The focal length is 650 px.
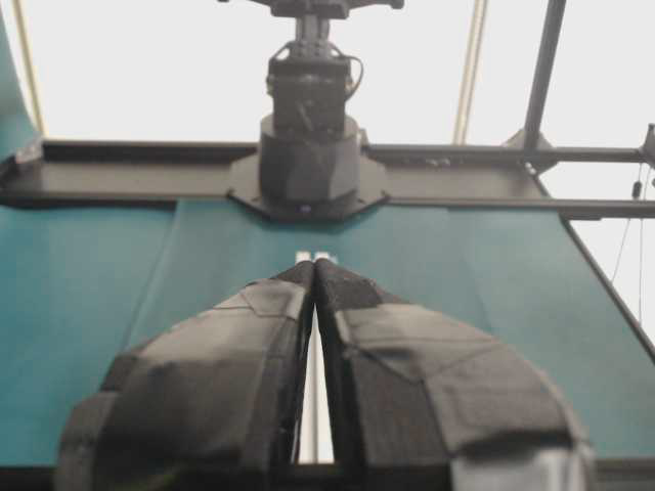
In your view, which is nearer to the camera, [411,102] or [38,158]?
[38,158]

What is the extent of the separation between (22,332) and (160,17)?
65.4 cm

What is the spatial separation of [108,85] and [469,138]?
63.1 cm

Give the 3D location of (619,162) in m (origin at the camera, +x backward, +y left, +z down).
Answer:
(-0.800, -0.375, -0.098)

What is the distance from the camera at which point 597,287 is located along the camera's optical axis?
63.5 cm

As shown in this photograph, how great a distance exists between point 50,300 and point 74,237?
10.3 centimetres

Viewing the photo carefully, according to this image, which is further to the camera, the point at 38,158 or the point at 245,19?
the point at 245,19

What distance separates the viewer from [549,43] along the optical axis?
77.1cm

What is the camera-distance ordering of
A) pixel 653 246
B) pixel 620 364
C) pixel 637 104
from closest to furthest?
pixel 620 364 → pixel 653 246 → pixel 637 104

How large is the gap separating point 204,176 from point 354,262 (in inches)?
9.04

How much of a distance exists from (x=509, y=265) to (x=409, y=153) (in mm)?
216

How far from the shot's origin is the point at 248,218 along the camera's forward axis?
70.5cm

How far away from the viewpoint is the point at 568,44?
99.1 cm

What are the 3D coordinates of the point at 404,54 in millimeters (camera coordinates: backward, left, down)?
(-1074, -147, -308)

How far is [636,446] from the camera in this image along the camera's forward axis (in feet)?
1.585

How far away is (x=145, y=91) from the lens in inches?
44.03

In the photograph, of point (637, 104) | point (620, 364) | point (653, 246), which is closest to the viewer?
point (620, 364)

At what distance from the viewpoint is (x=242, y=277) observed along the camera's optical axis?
2.024ft

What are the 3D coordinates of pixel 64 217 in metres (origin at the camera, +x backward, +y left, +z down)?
(-0.710, 0.274, -0.026)

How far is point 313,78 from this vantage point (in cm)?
64.0

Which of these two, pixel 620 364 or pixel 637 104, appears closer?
pixel 620 364

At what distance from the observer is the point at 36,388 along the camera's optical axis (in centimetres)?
50.5

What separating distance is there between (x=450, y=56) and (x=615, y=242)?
1.546 feet
